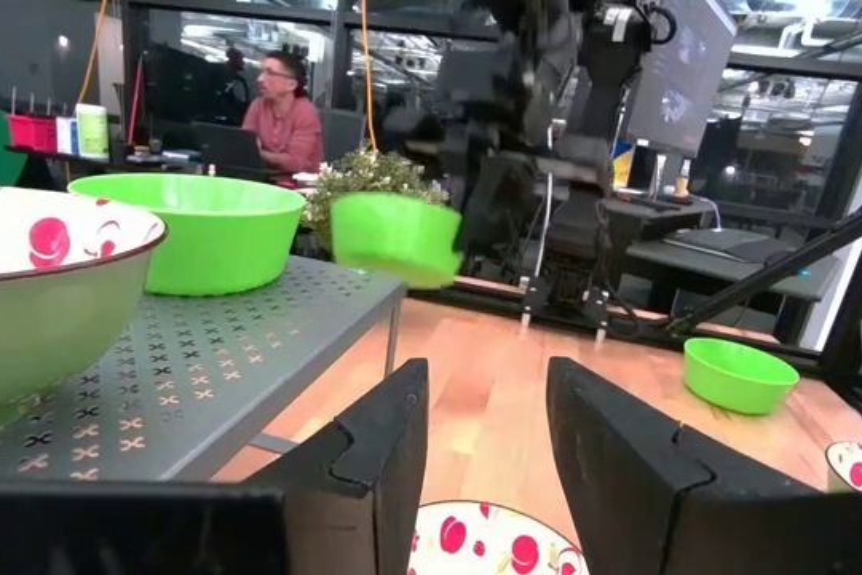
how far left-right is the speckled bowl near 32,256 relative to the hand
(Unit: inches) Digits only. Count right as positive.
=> -7.3
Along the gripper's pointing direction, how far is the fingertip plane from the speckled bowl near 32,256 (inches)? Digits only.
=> 4.6
